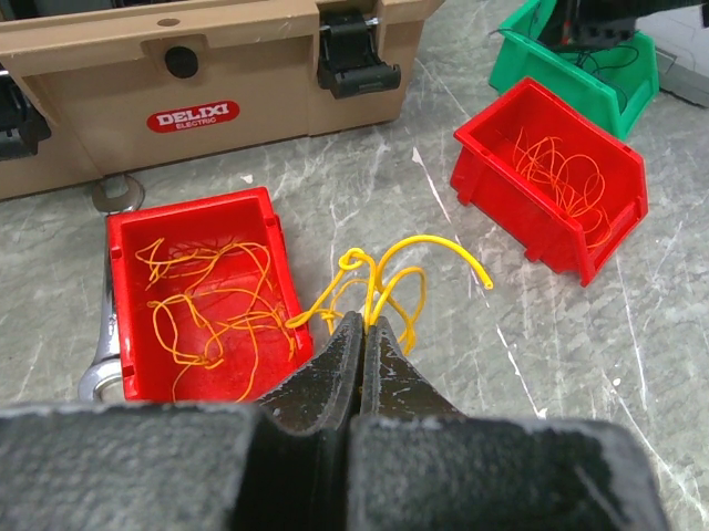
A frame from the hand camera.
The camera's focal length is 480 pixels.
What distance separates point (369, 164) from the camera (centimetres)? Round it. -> around 50 centimetres
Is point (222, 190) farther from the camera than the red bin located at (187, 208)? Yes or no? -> yes
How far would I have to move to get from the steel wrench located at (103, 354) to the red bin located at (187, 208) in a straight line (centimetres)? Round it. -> around 14 centimetres
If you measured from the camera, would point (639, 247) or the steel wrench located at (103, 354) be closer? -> the steel wrench located at (103, 354)
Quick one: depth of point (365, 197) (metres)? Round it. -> around 0.48 metres
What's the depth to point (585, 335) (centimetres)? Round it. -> around 43 centimetres
